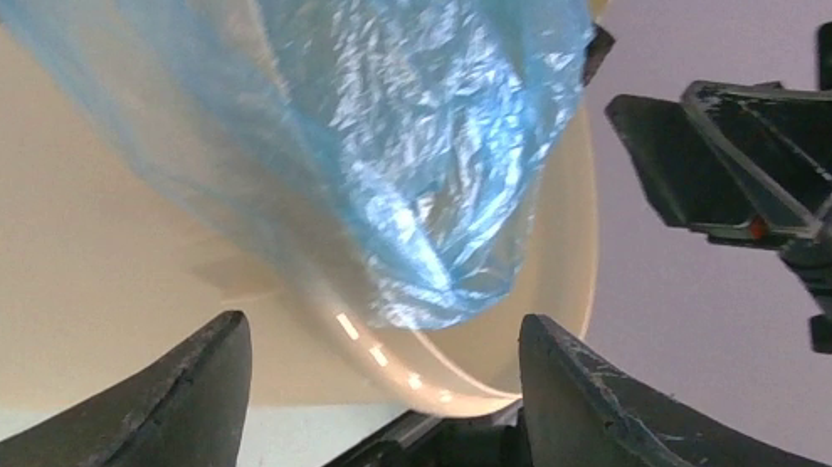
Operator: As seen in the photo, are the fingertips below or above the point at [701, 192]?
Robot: Below.
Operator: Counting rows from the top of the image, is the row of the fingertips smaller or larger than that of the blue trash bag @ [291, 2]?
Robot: Larger.
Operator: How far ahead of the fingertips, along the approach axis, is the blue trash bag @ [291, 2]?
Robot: 39 mm.
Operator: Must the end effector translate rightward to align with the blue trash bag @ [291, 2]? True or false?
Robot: False.
